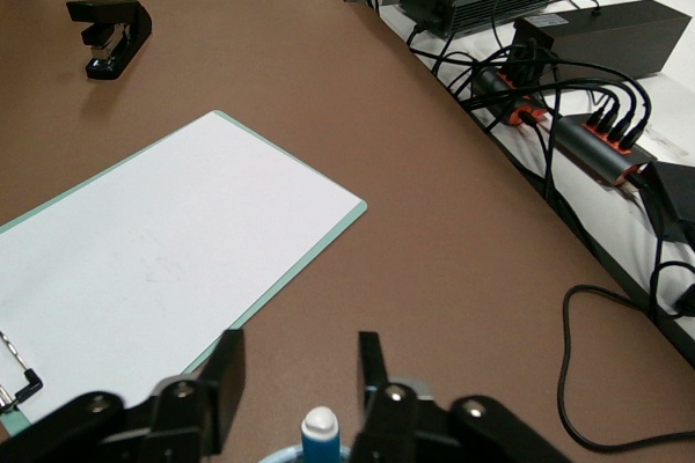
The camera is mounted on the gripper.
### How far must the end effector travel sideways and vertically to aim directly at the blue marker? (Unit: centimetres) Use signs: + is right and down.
+1, +4

